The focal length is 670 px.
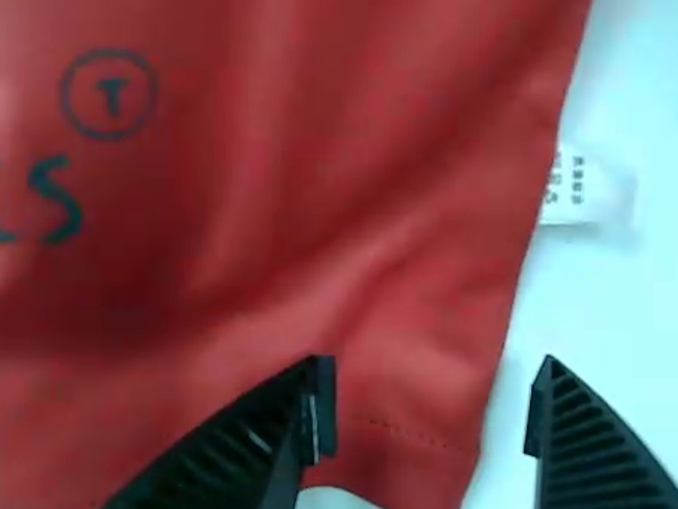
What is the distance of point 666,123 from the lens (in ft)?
0.374

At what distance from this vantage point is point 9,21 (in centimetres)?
8.8

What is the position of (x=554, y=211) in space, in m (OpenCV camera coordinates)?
(0.039, -0.008, 0.121)

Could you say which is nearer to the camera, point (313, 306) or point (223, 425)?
point (223, 425)

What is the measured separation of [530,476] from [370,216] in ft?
0.207

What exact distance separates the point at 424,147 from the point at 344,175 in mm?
15

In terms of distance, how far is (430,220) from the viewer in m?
0.125

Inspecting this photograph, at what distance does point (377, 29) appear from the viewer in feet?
0.362

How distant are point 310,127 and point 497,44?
0.034m

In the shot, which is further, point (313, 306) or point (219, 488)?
point (313, 306)

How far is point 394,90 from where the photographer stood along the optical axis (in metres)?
0.114

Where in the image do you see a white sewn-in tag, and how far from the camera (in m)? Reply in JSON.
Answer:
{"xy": [588, 189], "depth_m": 0.119}

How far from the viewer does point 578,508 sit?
8.7 cm

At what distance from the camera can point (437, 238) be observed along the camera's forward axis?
0.413 feet

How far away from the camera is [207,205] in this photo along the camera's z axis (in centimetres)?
11.4

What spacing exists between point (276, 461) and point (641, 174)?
7.8 centimetres

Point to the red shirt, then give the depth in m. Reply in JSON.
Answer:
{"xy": [310, 104], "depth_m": 0.112}

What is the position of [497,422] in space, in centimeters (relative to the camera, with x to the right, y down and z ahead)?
(3.2, 3.4, 13.5)
